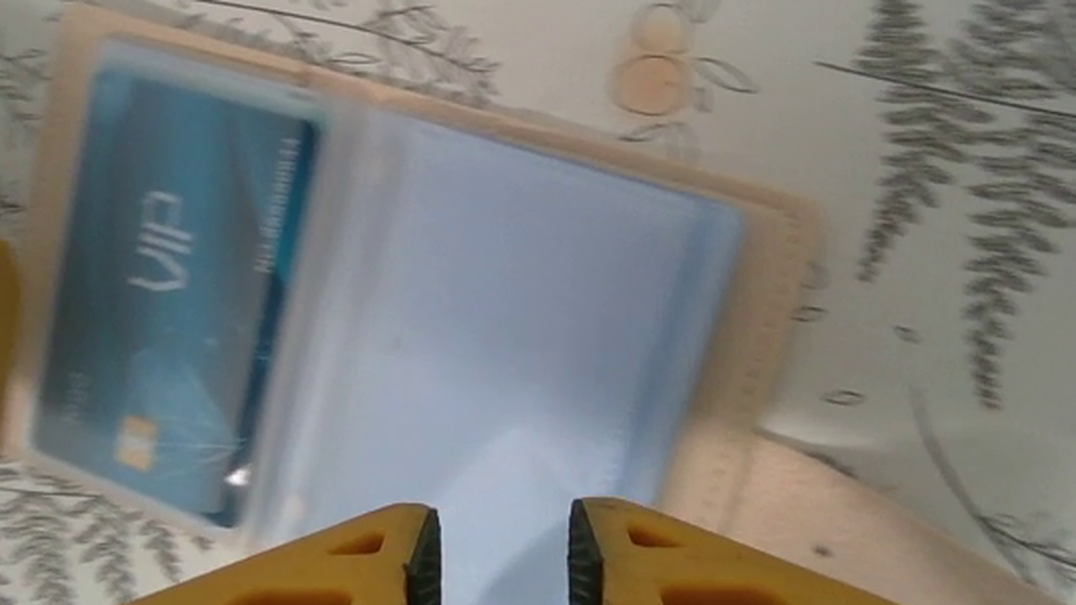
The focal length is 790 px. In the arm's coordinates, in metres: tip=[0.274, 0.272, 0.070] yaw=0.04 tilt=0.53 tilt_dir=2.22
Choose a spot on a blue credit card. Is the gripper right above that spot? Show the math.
Blue credit card: at (190, 196)
Spot straight below the gripper: (598, 429)
Gap right in the picture ≈ -0.082 m
Gap up in the picture ≈ 0.043 m
Picture right, in the arm's axes = (cos(yaw), sin(yaw)) = (cos(0.04), sin(0.04)) = (0.999, 0.040)
Picture up, in the arm's axes = (-sin(yaw), cos(yaw)) = (-0.040, 0.999)
Move = gap right · picture right + gap up · picture up = -0.082 · (0.999, 0.040) + 0.043 · (-0.040, 0.999) = (-0.084, 0.040) m
New position = tip + move = (0.274, 0.272) + (-0.084, 0.040) = (0.190, 0.312) m
Distance to move = √((-0.084)² + 0.040²) = 0.093 m
Lined up (within 0.02 m)? 0.093 ≥ 0.02, so no
